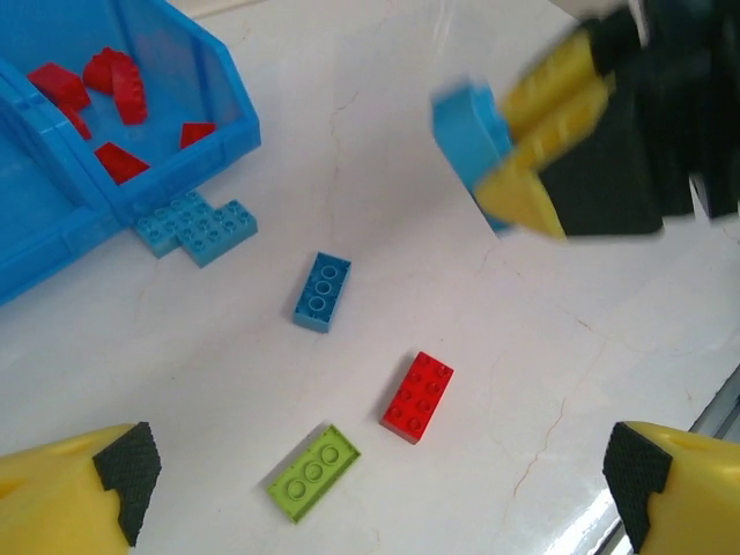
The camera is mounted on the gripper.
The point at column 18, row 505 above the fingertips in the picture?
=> no
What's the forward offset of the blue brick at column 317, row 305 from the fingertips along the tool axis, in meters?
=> roughly 0.264 m
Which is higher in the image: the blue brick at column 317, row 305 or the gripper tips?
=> the blue brick at column 317, row 305
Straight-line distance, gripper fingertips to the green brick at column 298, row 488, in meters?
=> roughly 0.253 m
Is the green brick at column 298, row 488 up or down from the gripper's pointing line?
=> down
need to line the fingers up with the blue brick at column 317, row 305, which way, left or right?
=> left
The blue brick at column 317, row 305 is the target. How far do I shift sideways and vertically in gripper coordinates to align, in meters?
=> 0.048 m to the left, then 0.115 m down
